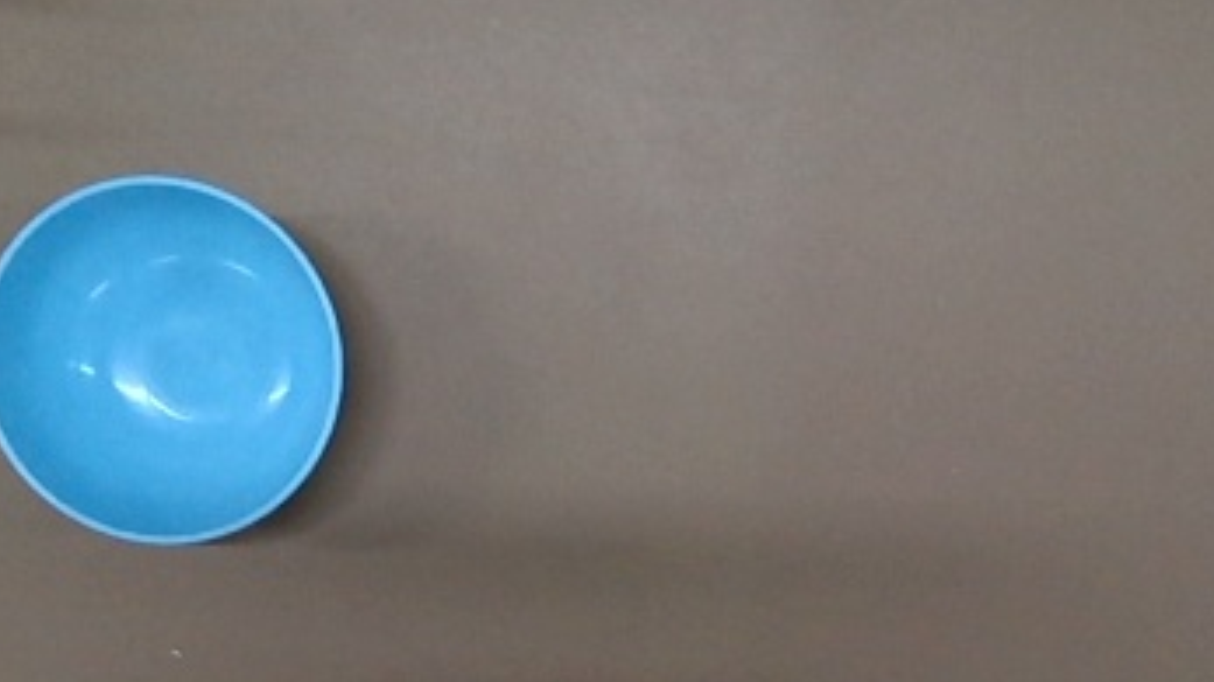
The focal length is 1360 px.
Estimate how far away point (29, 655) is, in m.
0.563
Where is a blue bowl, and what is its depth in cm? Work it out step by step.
Position in the image: (162, 344)
Edges: (159, 176), (159, 540)
Size in the image = 540 - 176 = 364 px
Real size ~ 13.6 cm
Depth = focal length * real size / size in the image = 1360 * 13.6 / 364 = 50.8 cm
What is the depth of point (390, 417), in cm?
55.0
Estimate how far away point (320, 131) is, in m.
0.534
